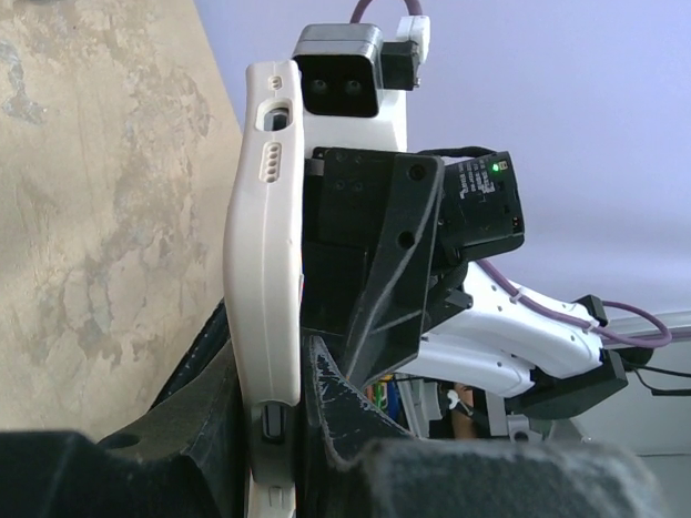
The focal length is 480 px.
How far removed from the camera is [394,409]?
3.507 ft

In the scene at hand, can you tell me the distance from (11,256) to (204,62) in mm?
397

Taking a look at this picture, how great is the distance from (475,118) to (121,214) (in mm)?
463

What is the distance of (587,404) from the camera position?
19.68 inches

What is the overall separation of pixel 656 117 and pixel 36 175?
0.672 m

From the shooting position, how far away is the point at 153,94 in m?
0.468

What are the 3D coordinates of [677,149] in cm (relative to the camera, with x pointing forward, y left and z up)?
(62.8, -41.0, 13.6)

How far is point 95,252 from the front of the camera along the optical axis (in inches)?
14.00

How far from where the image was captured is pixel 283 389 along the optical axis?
0.310 feet

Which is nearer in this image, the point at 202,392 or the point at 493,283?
the point at 202,392

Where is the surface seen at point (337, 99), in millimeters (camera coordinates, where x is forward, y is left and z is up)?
(242, 5, 81)

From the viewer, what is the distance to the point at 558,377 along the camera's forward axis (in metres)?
0.489

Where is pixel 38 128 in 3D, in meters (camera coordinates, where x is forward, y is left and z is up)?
(0.320, 0.219, 0.093)

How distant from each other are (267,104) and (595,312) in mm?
475

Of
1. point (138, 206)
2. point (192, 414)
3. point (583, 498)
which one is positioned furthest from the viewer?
point (138, 206)

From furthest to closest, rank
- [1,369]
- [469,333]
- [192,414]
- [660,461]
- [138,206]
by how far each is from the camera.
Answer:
[660,461]
[469,333]
[138,206]
[1,369]
[192,414]

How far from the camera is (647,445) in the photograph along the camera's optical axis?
9.902ft

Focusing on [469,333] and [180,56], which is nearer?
[469,333]

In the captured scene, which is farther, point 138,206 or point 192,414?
point 138,206

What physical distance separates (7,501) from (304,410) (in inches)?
2.82

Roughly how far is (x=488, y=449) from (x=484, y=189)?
28.7 centimetres

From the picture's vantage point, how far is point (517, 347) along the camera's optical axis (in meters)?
0.459

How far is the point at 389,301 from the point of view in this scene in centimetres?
23.2
